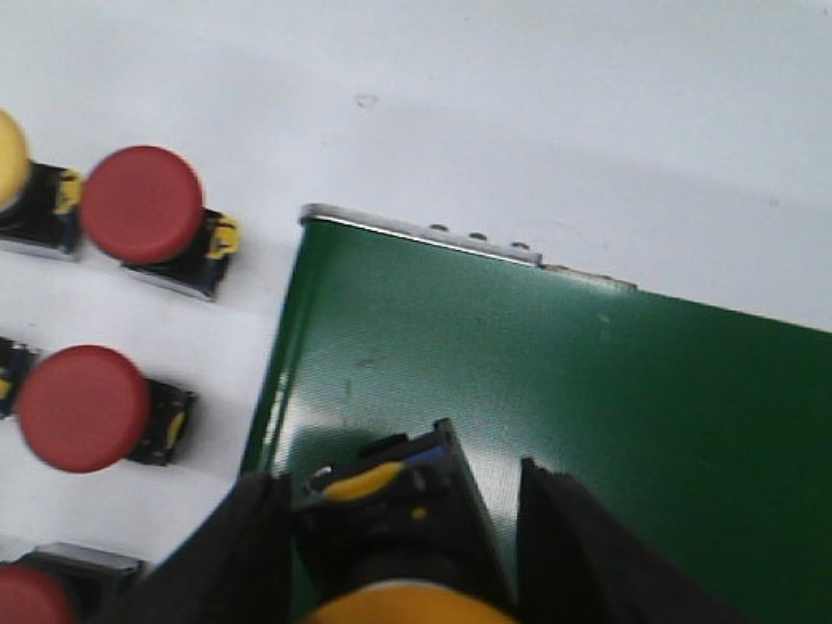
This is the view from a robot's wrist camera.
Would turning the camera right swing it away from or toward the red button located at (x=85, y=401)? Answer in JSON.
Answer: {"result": "away from"}
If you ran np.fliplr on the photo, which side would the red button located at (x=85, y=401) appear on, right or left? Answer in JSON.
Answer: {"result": "right"}
